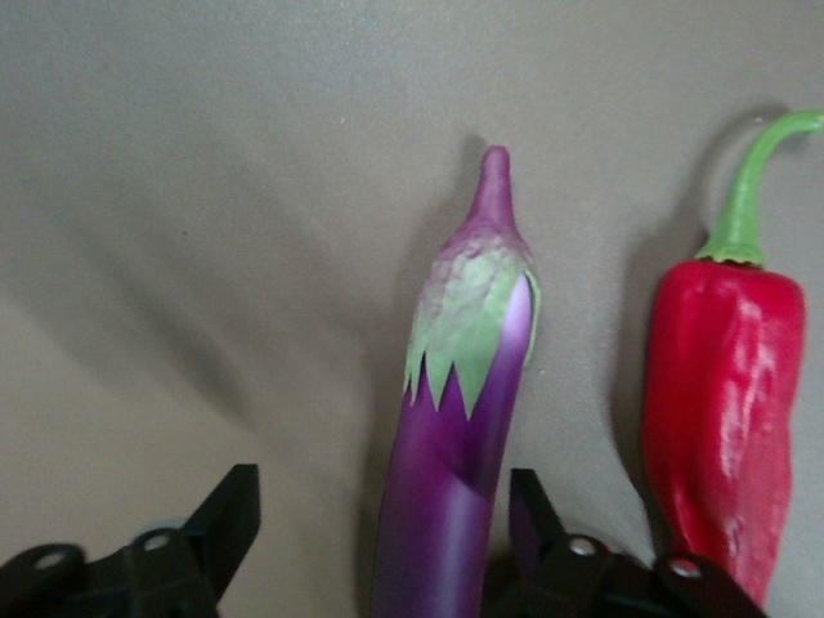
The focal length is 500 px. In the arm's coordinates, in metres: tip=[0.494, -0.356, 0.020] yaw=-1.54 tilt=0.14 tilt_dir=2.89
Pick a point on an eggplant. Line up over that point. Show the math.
Eggplant: pixel (451, 478)
Spot straight below the gripper: (384, 503)
Error right in the image ≈ 0.022 m
Error up in the image ≈ 0.018 m
Image right, in the arm's axes = (cos(yaw), sin(yaw)) = (cos(-1.54), sin(-1.54)) = (0.031, -1.000)
Image up, in the arm's axes = (-sin(yaw), cos(yaw)) = (1.000, 0.031)
Move = error right × image right + error up × image up = 0.022 × (0.031, -1.000) + 0.018 × (1.000, 0.031) = (0.019, -0.021) m
New position = tip + move = (0.494, -0.356) + (0.019, -0.021) = (0.513, -0.377) m
Length of the move = √(0.019² + (-0.021)²) = 0.028 m
Lined up before moving (within 0.02 m)? 0.028 ≥ 0.02, so no
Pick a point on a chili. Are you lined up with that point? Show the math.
Chili: pixel (721, 412)
Spot straight below the gripper: (384, 503)
Error right in the image ≈ 0.100 m
Error up in the image ≈ 0.036 m
Image right, in the arm's axes = (cos(yaw), sin(yaw)) = (cos(-1.54), sin(-1.54)) = (0.031, -1.000)
Image up, in the arm's axes = (-sin(yaw), cos(yaw)) = (1.000, 0.031)
Move = error right × image right + error up × image up = 0.100 × (0.031, -1.000) + 0.036 × (1.000, 0.031) = (0.039, -0.099) m
New position = tip + move = (0.494, -0.356) + (0.039, -0.099) = (0.533, -0.455) m
Length of the move = √(0.039² + (-0.099)²) = 0.106 m
Lined up (within 0.02 m)? 0.106 ≥ 0.02, so no
